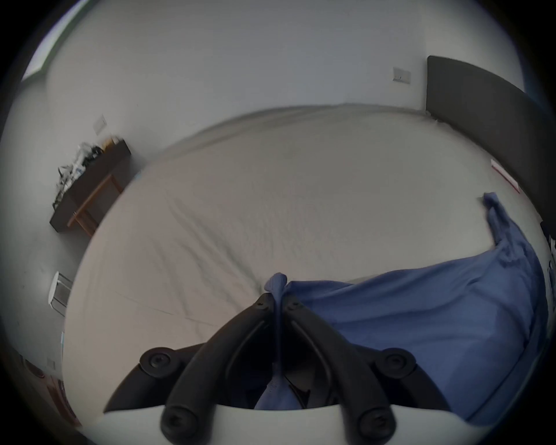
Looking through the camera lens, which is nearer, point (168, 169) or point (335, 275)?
point (335, 275)

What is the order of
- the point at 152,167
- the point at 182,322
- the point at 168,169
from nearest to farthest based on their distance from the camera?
1. the point at 182,322
2. the point at 168,169
3. the point at 152,167

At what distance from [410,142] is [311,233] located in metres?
0.502

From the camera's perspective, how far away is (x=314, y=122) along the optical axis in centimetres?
56.7

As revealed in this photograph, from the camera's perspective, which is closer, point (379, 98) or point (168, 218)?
point (168, 218)

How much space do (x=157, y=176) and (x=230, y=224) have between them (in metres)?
0.533

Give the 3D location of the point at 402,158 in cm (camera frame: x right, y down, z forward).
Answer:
(32.3, -16.7, 32.7)

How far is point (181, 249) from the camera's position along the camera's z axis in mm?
260

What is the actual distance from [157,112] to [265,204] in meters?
1.090

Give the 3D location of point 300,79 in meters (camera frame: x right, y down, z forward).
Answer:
(0.126, -0.814, 0.696)

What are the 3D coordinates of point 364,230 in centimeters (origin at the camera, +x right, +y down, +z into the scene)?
(12.7, 1.0, 22.1)

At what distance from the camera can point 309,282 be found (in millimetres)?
188

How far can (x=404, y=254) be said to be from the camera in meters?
0.182

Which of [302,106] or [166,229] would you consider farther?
[302,106]

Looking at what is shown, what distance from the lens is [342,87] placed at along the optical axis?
0.723m

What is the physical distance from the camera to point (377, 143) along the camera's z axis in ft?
1.290

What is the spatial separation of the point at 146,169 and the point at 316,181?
0.900 m

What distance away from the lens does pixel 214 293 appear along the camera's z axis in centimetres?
19.9

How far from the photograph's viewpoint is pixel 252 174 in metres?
0.369

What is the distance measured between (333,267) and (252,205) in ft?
0.587

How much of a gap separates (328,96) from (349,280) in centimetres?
104.5

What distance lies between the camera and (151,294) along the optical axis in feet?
0.677

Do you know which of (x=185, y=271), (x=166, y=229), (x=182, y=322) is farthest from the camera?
(x=166, y=229)
